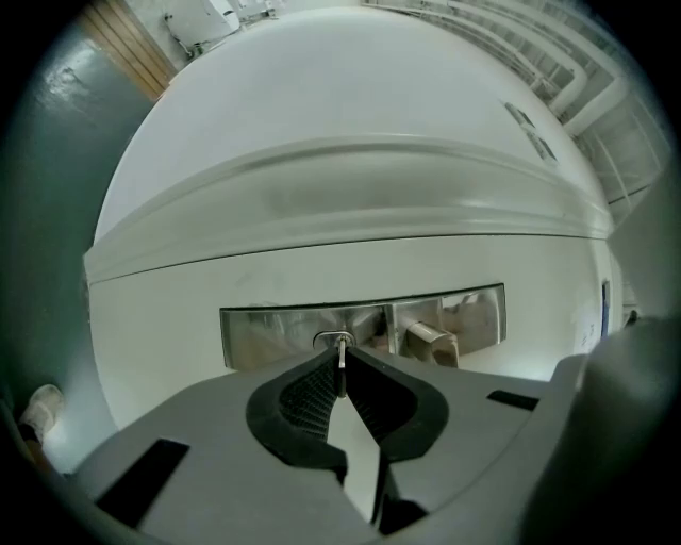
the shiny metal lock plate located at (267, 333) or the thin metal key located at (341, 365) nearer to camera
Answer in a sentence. Comparing the shiny metal lock plate located at (267, 333) and the thin metal key located at (341, 365), the smaller distance from the camera belongs to the thin metal key.
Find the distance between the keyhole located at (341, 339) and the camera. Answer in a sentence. Looking through the camera, the keyhole located at (341, 339) is about 14.2 cm away.
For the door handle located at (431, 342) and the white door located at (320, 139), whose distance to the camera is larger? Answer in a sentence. Of the door handle located at (431, 342) and the white door located at (320, 139), the one sitting further away is the white door.
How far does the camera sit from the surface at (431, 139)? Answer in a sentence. The camera sees the surface at (431, 139) at a depth of 13.8 cm.
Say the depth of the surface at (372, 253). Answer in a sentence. The distance between the lens and the surface at (372, 253) is 15.3 cm.
